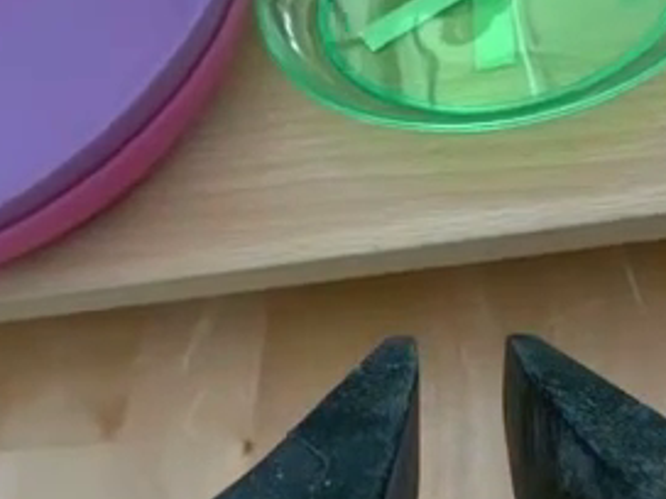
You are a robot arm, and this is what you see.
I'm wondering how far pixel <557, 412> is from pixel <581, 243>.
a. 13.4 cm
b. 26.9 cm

a

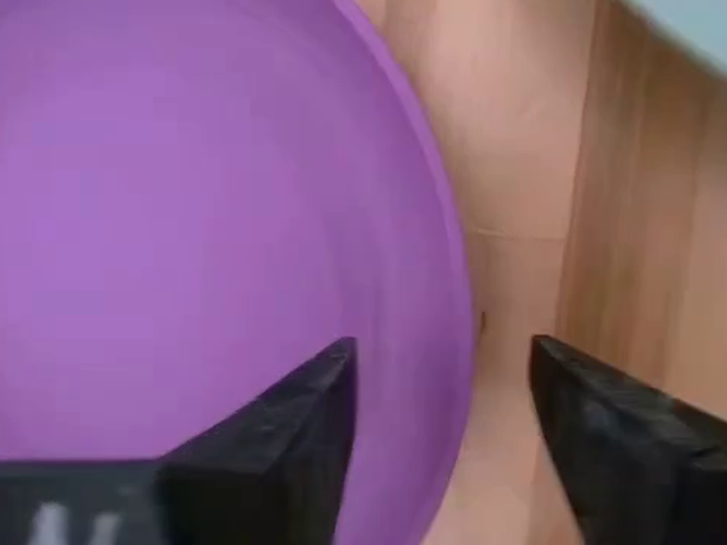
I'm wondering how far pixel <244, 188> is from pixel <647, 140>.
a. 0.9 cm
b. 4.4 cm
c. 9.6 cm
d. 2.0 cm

c

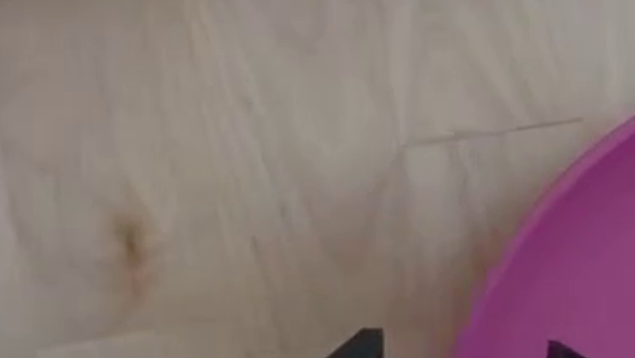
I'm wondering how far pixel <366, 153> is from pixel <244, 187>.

3.0 cm

